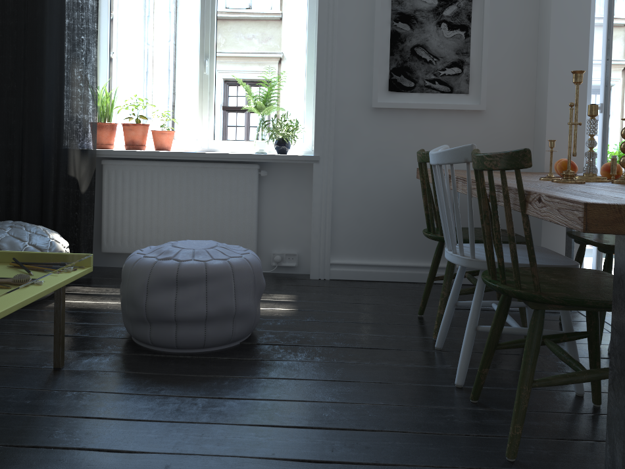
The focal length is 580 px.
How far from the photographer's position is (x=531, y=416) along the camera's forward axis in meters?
1.88

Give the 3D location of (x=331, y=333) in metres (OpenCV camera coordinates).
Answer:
(0.08, 0.43, 2.62)

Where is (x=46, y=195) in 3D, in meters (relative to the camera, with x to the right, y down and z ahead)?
(-1.61, -0.24, 3.48)

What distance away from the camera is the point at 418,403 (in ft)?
6.38

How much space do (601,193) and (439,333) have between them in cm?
105

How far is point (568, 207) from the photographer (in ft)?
4.12

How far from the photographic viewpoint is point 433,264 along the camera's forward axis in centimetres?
285

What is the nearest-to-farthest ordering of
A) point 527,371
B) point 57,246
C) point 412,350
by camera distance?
point 527,371 < point 412,350 < point 57,246

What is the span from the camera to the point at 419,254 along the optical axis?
3.65m

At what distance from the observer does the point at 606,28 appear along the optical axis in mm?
3319

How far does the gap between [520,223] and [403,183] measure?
759 mm

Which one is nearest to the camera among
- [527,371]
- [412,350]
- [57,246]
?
[527,371]

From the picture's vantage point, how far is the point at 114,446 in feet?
5.30

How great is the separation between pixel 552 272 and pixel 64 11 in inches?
121

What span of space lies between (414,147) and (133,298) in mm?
1991

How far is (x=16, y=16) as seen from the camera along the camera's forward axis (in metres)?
3.35

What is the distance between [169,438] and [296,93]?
2.81 metres

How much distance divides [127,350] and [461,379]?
1.27m

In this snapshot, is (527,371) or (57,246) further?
(57,246)

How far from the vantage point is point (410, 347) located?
2464 millimetres

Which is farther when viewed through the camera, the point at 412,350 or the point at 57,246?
the point at 57,246

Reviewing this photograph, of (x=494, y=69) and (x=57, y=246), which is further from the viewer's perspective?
(x=494, y=69)

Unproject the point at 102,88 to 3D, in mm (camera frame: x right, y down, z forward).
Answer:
(-1377, -953, 3697)
